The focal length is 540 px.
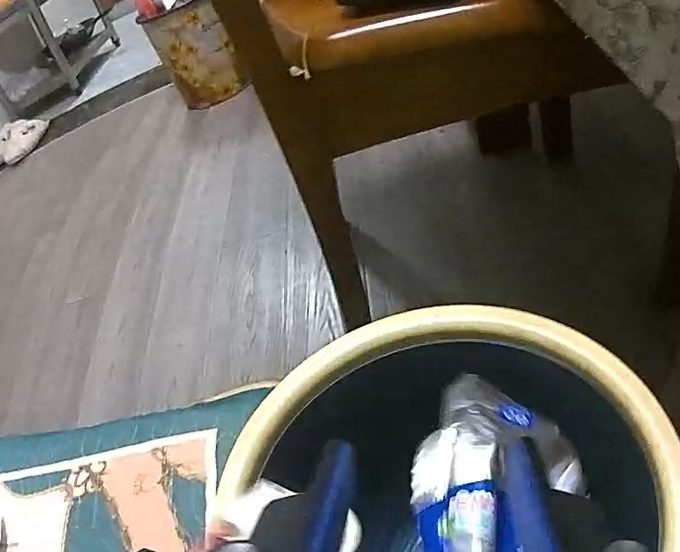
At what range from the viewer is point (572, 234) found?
69.3cm

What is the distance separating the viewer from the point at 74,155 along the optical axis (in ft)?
4.855

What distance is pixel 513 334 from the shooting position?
1.012 ft

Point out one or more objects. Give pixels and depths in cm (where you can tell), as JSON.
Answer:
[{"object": "bin", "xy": [648, 401], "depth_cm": 24.5}, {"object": "bottle", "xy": [482, 506]}]

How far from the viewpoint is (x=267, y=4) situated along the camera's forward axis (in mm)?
421

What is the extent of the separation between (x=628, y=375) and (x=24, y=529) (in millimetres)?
464

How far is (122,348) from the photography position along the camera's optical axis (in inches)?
32.21

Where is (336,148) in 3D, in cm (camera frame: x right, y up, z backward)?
(-0.4, 8.8, -36.8)

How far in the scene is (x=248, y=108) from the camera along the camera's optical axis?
126.1cm

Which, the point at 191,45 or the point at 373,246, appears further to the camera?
the point at 191,45

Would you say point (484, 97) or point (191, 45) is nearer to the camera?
point (484, 97)

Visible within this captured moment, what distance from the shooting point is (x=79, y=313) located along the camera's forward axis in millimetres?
920

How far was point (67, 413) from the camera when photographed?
2.494ft

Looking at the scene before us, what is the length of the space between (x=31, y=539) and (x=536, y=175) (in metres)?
0.808

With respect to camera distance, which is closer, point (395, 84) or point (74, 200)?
point (395, 84)

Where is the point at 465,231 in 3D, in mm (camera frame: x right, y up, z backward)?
(179, 66, -758)

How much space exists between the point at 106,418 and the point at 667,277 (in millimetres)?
777

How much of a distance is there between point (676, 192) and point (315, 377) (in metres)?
0.390
